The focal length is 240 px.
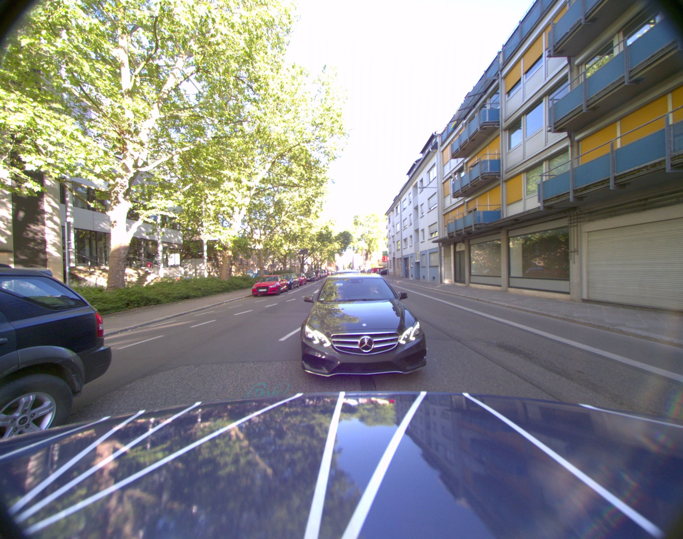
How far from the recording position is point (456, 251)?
18.9m

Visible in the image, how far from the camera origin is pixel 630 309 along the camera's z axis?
7.31 meters

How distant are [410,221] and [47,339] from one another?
32711mm

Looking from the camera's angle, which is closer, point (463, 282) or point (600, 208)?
point (600, 208)

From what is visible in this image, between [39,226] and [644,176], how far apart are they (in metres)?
25.1

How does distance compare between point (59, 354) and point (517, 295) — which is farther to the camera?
point (517, 295)

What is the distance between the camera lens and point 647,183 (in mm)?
5910

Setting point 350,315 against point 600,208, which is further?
point 600,208

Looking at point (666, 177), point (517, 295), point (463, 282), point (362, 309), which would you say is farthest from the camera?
point (463, 282)

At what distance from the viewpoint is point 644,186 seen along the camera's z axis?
20.3 ft

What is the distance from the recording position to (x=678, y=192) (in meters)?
6.23

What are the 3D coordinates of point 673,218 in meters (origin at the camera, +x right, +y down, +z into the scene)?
(8.78, -1.43, 6.38)

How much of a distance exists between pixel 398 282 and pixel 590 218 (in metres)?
21.1

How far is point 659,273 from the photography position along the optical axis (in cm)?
666

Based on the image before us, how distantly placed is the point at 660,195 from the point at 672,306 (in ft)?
9.92

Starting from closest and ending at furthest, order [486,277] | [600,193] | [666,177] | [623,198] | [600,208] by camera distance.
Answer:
[666,177]
[600,193]
[623,198]
[600,208]
[486,277]

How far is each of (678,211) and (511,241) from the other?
21.2 ft

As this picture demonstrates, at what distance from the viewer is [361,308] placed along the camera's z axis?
4.34 metres

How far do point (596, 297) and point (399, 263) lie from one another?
30448mm

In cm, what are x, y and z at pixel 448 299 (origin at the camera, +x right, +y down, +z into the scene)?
(578, 148, 1308)

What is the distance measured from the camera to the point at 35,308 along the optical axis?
2.33m

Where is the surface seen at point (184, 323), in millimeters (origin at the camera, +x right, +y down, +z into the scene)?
(-5733, 1846, 8659)

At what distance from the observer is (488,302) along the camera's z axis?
11.0 m
